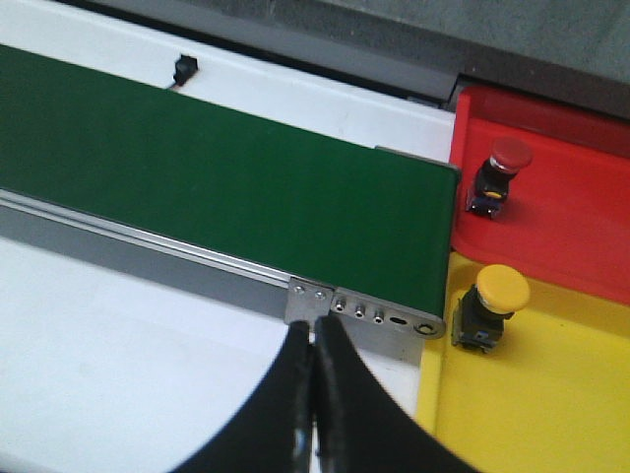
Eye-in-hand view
From the lens, the spot at pixel (x=221, y=354) is about 37.3 centimeters away.
The distance from the camera to the spot at pixel (x=586, y=91) comes out to 51.4 centimeters.
Ranking the spot at pixel (x=371, y=436) and the spot at pixel (x=608, y=89) by depth, the farther comes out as the spot at pixel (x=608, y=89).
